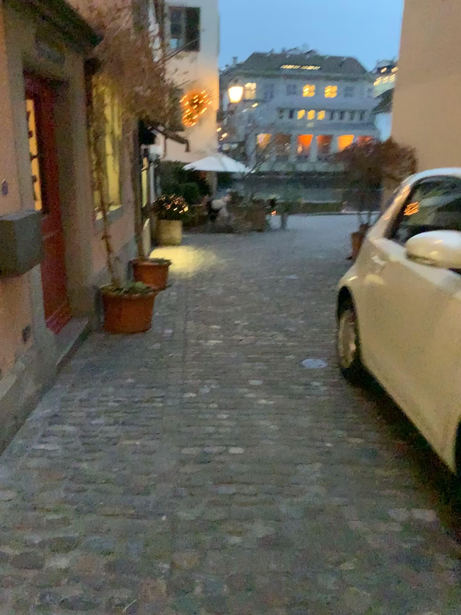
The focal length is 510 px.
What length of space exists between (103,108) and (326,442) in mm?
3368

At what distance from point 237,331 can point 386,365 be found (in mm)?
1911

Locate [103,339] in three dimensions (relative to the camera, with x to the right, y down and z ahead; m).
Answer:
(-1.06, 0.32, 4.24)

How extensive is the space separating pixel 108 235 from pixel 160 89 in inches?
56.9

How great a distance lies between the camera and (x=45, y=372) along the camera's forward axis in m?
3.24

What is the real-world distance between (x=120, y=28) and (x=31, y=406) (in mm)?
2865

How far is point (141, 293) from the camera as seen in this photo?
15.9 ft

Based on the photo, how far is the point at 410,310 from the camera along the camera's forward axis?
2.37m

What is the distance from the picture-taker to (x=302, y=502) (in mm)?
2146

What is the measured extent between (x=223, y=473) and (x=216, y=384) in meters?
1.06

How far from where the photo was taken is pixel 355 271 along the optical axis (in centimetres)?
341

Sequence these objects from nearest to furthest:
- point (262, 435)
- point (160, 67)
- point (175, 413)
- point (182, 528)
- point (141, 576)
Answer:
point (141, 576)
point (182, 528)
point (262, 435)
point (175, 413)
point (160, 67)

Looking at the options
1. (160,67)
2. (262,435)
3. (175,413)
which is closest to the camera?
(262,435)

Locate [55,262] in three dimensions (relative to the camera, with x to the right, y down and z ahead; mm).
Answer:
(-1380, -308, 4008)

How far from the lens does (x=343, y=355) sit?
3.58 metres

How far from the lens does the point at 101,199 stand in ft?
15.1

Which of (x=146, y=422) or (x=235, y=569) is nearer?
(x=235, y=569)

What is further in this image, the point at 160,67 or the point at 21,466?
the point at 160,67

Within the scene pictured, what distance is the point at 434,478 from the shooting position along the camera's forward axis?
2.39 meters

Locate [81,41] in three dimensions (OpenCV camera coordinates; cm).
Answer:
(-106, -187, 364)

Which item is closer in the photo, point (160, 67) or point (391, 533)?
point (391, 533)

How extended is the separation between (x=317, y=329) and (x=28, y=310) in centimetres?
257

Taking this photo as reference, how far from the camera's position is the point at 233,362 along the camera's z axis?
12.5ft
